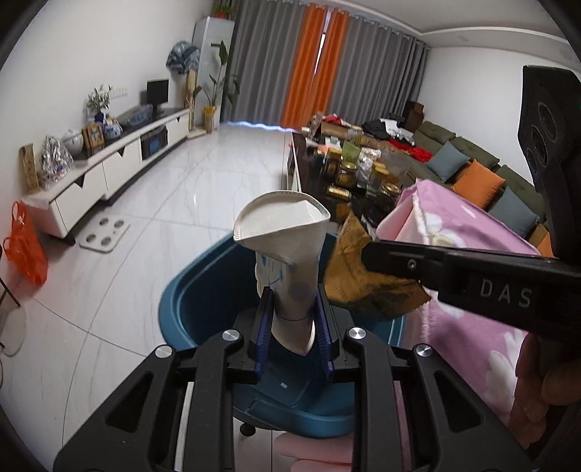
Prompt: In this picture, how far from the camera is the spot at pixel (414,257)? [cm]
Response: Approx. 9.7 cm.

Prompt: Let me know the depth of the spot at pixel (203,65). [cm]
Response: Approx. 211.9 cm.

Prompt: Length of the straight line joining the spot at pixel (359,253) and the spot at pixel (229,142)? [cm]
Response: Approx. 266.6 cm.

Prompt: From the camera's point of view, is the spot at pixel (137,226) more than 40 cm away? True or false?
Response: True.

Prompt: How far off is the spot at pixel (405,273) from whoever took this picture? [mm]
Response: Approx. 101 mm.

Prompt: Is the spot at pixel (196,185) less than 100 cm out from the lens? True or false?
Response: False.

